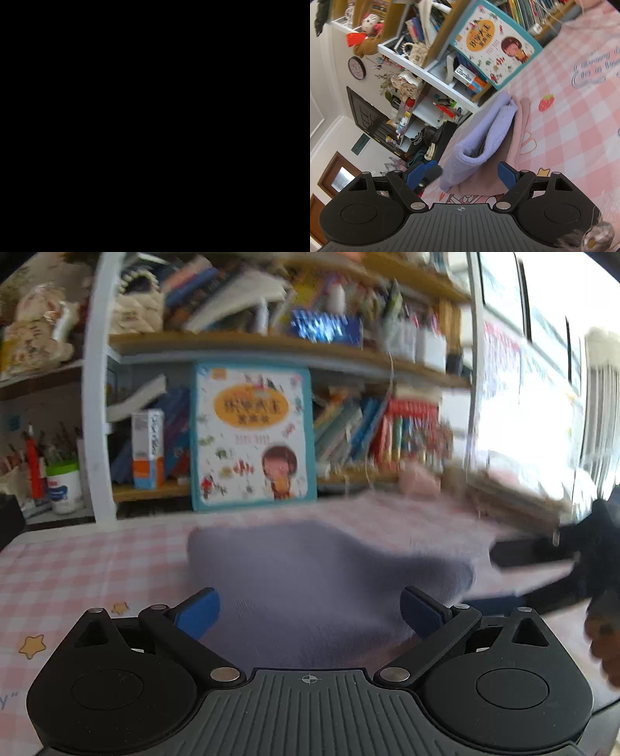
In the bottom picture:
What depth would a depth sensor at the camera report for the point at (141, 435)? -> 43.1 cm
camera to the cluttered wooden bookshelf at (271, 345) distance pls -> 48.6 cm
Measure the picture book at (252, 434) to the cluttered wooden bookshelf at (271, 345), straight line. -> 18.5 cm
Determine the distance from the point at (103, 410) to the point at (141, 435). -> 8.8 cm
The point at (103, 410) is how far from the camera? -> 36.7 cm
